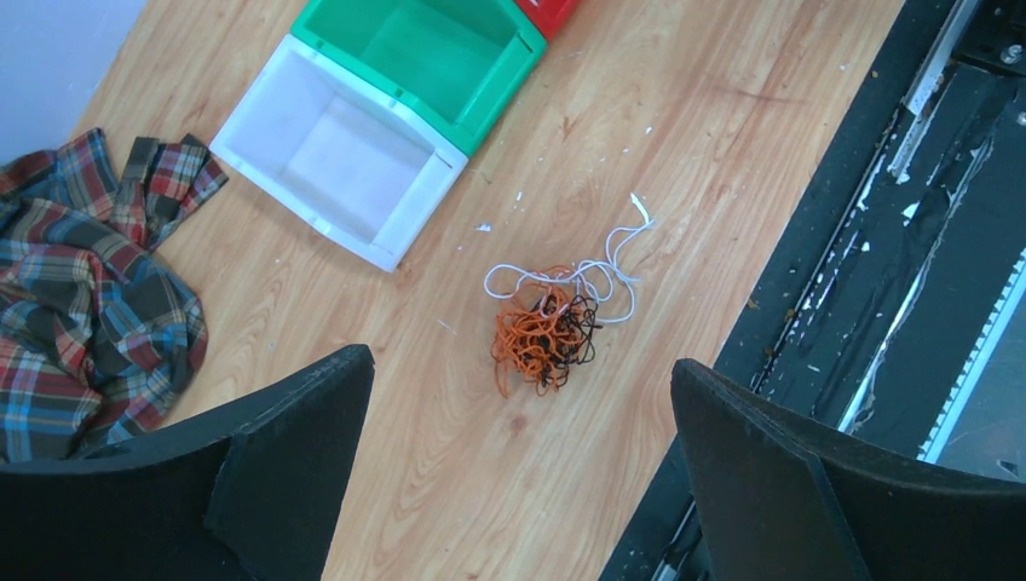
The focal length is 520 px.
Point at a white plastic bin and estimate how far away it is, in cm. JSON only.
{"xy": [326, 142], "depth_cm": 50.5}
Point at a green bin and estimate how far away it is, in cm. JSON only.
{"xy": [447, 53], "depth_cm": 49.5}
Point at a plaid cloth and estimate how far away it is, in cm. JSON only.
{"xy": [101, 315], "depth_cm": 49.6}
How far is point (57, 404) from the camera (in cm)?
46.4
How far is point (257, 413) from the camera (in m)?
0.09
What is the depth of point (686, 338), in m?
0.42
